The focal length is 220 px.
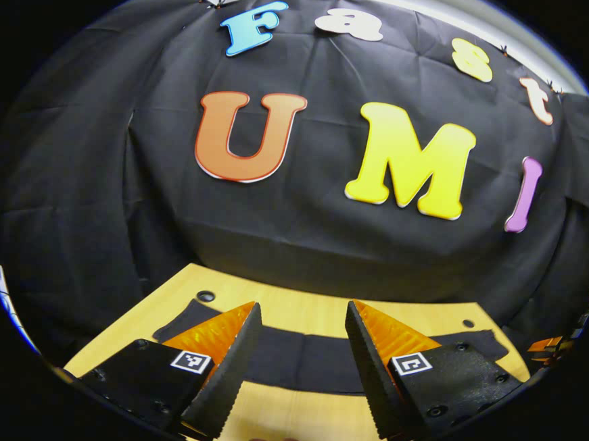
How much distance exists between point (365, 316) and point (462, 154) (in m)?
0.574

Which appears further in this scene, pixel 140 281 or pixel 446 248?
pixel 140 281

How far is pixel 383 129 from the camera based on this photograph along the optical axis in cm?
43.8

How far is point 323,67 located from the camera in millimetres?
412

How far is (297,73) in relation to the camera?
16.84 inches

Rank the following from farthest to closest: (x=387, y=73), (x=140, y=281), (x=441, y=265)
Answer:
(x=140, y=281) > (x=441, y=265) > (x=387, y=73)

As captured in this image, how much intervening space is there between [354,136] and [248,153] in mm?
264

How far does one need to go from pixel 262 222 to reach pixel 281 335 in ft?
1.066

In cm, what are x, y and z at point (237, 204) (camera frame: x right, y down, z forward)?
(-14.8, -4.5, 54.7)

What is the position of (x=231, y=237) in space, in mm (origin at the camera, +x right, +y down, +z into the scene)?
(-174, 53, 576)

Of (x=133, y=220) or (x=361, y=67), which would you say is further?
(x=133, y=220)

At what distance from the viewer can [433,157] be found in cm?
44.1

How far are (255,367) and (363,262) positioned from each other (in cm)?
39.8

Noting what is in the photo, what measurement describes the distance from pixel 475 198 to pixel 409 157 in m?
0.248

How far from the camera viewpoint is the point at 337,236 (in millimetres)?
529

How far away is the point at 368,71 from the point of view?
396 millimetres

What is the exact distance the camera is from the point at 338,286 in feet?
1.974

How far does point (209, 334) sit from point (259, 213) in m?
0.460

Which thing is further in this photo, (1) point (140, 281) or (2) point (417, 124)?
(1) point (140, 281)

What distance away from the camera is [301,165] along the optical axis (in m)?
0.495

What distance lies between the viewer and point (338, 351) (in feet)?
1.352

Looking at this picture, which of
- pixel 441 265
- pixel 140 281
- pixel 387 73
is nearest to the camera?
pixel 387 73

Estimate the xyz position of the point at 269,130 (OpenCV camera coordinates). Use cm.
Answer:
(-6.5, -25.1, 48.5)
